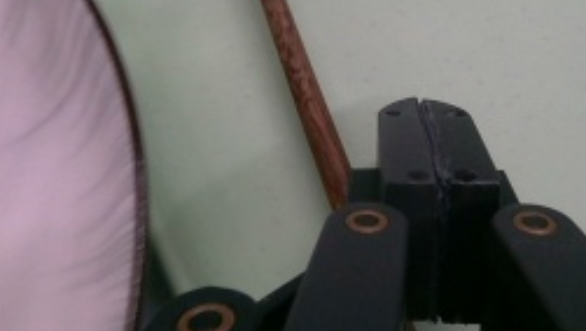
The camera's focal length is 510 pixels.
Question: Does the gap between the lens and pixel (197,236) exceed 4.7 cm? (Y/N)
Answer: Y.

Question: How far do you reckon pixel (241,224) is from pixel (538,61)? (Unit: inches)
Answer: 3.3 in.

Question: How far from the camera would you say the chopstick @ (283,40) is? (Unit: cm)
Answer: 12.1 cm.

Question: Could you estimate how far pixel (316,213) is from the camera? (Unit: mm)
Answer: 108 mm.

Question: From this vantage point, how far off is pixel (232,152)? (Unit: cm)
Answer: 11.2 cm.

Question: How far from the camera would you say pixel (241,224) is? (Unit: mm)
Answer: 107 mm.

